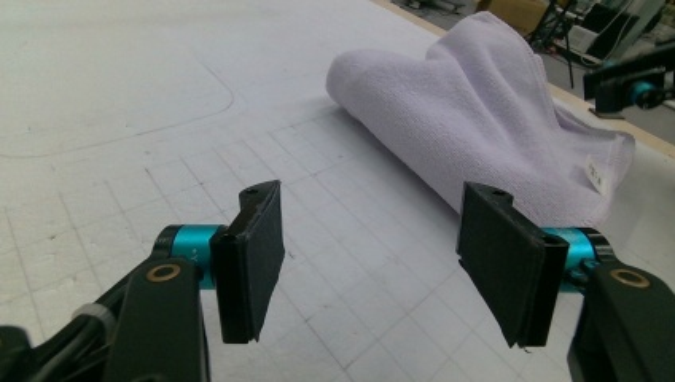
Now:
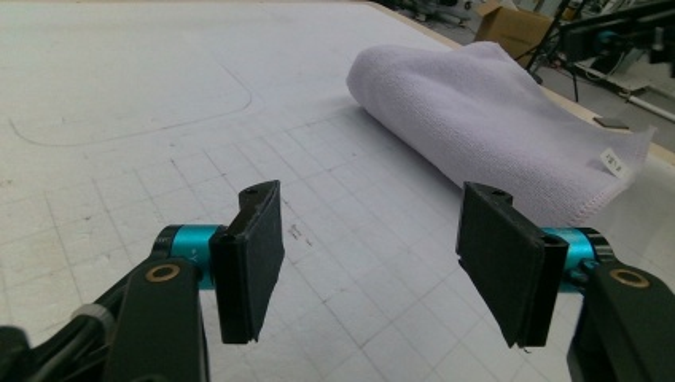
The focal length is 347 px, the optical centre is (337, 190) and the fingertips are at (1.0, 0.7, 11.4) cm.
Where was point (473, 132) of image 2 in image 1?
[458, 134]
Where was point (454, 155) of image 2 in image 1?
[440, 158]
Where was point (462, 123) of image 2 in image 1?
[447, 125]
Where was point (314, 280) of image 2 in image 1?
[296, 297]
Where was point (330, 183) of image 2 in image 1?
[315, 189]
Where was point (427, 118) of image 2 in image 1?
[411, 119]
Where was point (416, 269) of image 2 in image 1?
[404, 280]
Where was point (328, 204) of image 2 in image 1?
[312, 212]
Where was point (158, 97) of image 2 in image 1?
[133, 100]
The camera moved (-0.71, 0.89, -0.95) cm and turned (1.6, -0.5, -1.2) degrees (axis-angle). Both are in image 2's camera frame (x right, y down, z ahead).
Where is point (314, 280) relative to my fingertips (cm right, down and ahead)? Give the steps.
In image 1: (296, 297)
Lens distortion: small
Corrected for the turn = (296, 297) rotated by (-1.6, 0.5, 1.2) degrees = (296, 307)
Shift in y = 307 - 280 = 27 px
Pixels from centre = 307 - 190 = 117 px
Depth = (focal length * move down - pixels from centre * move ahead) / shift = (347 * 0.89 - 117 * (-0.95)) / 27 = (308.83 - (-111.15)) / 27 = 419.98 / 27 = 15.6 cm
Right of the camera = (x - centre x) * depth / focal length = (314 - 337) * 15.6 / 347 = -1.0 cm
Down from the camera = (y - centre y) * depth / focal length = (280 - 190) * 15.6 / 347 = 4.0 cm
Offset = (right, down, depth) - fingertips = (-1.0, 4.0, 15.6) - (1.0, 0.7, 11.4) = (-2.0, 3.3, 4.2) cm
Is that point where the fingertips would close? no
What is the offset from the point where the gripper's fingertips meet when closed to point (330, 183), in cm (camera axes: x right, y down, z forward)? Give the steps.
In image 1: (315, 189)
Lens distortion: small
Corrected for the turn = (315, 189) rotated by (-1.6, 0.5, 1.2) degrees = (318, 198)
Shift in y = 198 - 183 = 15 px
Pixels from centre = 198 - 190 = 8 px
Depth = (focal length * move down - pixels from centre * move ahead) / shift = (347 * 0.89 - 8 * (-0.95)) / 15 = (308.83 - (-7.6)) / 15 = 316.43 / 15 = 21.1 cm
Right of the camera = (x - centre x) * depth / focal length = (330 - 337) * 21.1 / 347 = -0.4 cm
Down from the camera = (y - centre y) * depth / focal length = (183 - 190) * 21.1 / 347 = -0.4 cm
Offset = (right, down, depth) - fingertips = (-0.4, -0.4, 21.1) - (1.0, 0.7, 11.4) = (-1.4, -1.1, 9.7) cm
Is that point where the fingertips would close? no
